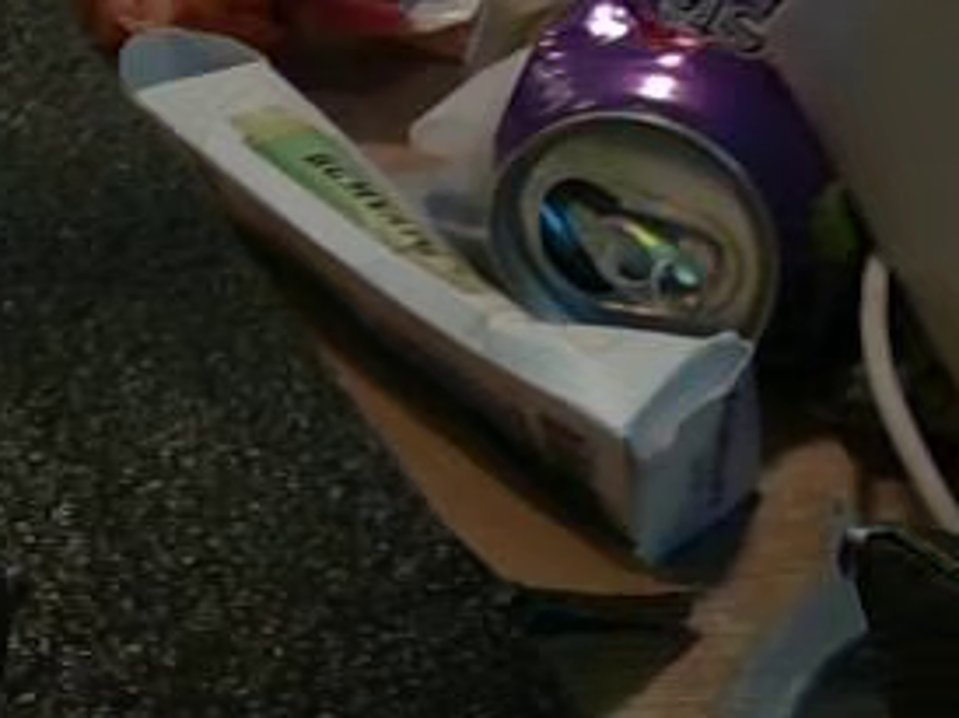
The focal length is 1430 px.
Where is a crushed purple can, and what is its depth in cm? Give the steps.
Location: (663, 173)
Edge pixels: (520, 84), (799, 112)
Size in pixels = √((799 − 520)² + (112 − 84)²) = 280 px
True size ≈ 4.5 cm
Distance from the camera = focal length × true size ÷ size in pixels = 1430 × 4.5 ÷ 280 = 23.0 cm
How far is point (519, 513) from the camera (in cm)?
20.6
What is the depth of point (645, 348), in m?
0.202
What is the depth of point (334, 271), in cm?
23.3
